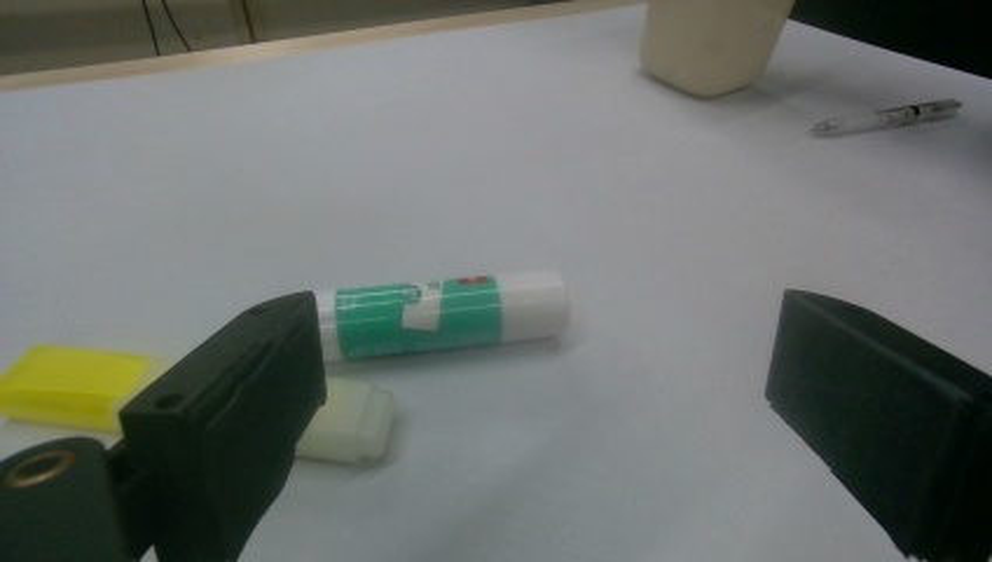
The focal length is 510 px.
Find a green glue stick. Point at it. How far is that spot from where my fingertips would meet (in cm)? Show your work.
Where the fingertips would meet: pixel (539, 315), depth ≈ 11.4 cm
Green glue stick: pixel (394, 319), depth ≈ 17.5 cm
Forward = object depth - fingertip depth = 17.5 - 11.4 = 6.1 cm
Right of the fingertips ≈ -4.5 cm
Down from the fingertips ≈ 0.6 cm
Distance = sqrt(forward^2 + right^2 + down^2) = sqrt(6.1^2 + (-4.5)^2 + 0.6^2) = 7.6 cm
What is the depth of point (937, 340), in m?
0.21
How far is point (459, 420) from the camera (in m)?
0.17
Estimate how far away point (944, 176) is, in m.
0.32
